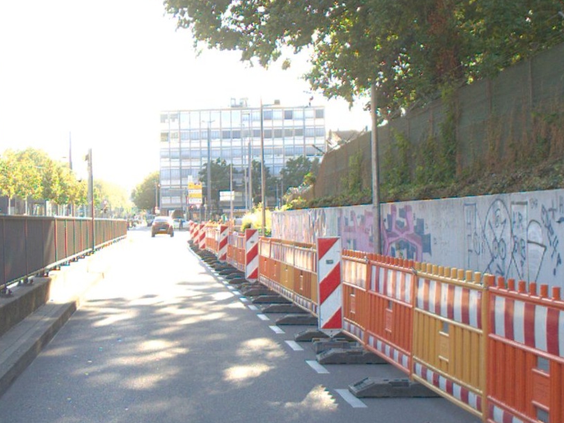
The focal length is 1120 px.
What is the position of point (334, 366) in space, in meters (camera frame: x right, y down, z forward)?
(0.54, 1.53, 11.71)

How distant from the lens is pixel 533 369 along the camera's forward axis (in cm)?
713

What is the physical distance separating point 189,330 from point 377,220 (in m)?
10.2

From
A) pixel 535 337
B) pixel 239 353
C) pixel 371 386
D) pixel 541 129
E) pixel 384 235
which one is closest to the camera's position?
pixel 535 337

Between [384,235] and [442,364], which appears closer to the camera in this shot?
[442,364]

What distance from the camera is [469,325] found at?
843 cm

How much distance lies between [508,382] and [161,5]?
28.0 metres

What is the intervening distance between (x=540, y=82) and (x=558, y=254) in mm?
6278

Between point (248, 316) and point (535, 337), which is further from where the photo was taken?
point (248, 316)

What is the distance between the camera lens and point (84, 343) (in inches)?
535

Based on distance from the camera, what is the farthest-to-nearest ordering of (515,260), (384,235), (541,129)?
(384,235), (541,129), (515,260)

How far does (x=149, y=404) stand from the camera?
30.4 feet

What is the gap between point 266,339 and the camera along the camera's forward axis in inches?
560

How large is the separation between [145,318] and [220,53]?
1825 cm

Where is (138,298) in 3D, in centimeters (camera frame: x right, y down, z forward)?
(-273, 158, 2116)

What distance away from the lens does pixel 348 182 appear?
130 feet

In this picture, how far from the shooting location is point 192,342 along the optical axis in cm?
1376

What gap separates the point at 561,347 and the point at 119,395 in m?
4.36

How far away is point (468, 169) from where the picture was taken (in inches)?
944

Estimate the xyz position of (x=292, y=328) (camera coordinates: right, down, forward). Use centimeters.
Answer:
(13, 154, 1564)

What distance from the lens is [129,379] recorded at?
10533 mm

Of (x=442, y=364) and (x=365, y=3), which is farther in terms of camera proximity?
(x=365, y=3)

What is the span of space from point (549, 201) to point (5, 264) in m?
6.96
